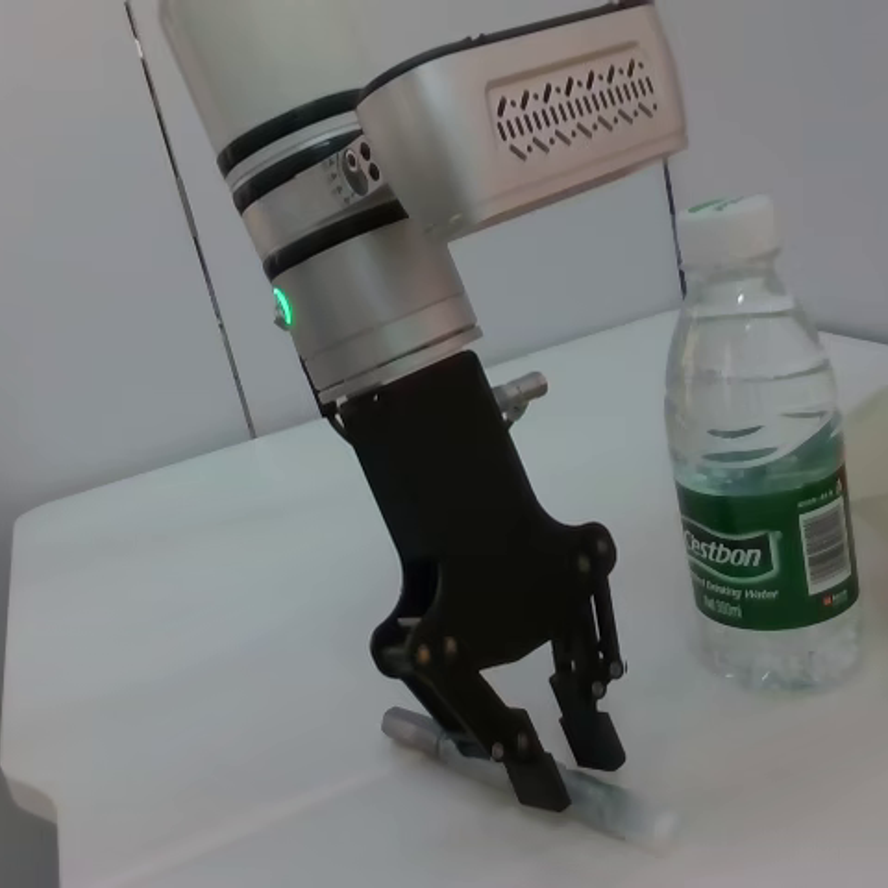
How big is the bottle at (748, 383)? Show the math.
Physical span ≈ 17.5 cm
Opposite edges: (727, 200), (785, 686)
Apparent span = √((785 − 727)² + (686 − 200)²) = 489 px
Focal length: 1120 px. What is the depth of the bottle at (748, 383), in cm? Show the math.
Distance from the camera = focal length × physical span ÷ apparent span = 1120 × 17.5 ÷ 489 = 40.1 cm
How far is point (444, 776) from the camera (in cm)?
41.1
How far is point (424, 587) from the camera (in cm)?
34.2
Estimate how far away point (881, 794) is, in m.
0.351
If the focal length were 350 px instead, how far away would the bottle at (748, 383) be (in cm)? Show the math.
Distance from the camera = focal length × physical span ÷ apparent span = 350 × 17.5 ÷ 489 = 12.5 cm
